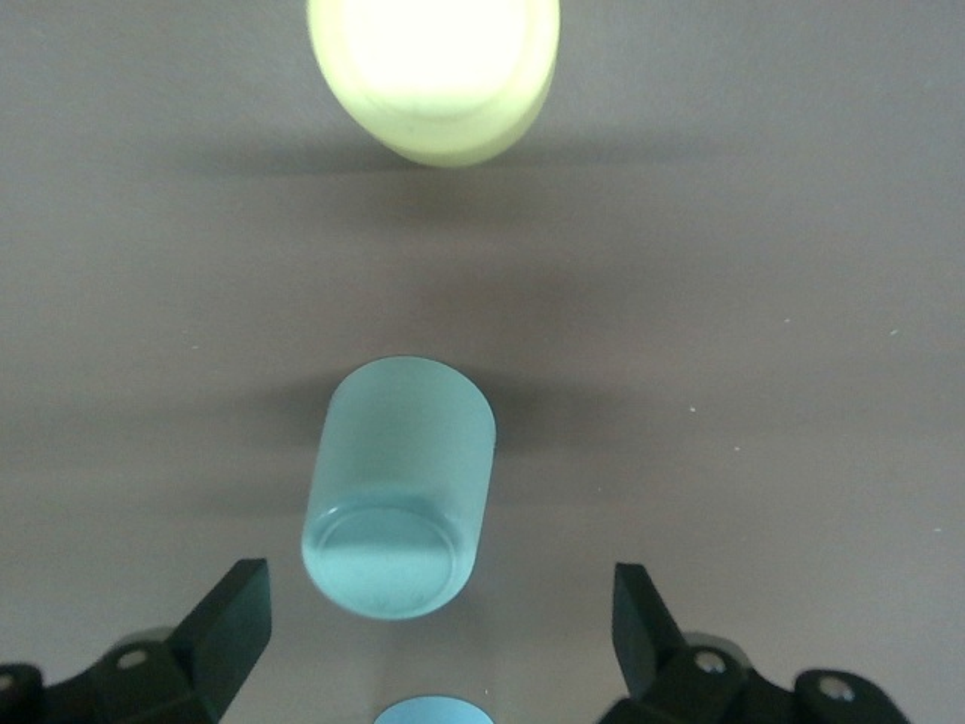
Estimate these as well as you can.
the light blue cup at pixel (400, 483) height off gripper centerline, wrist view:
Up: 2.1 cm.
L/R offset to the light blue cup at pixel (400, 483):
Left: 1.6 cm.
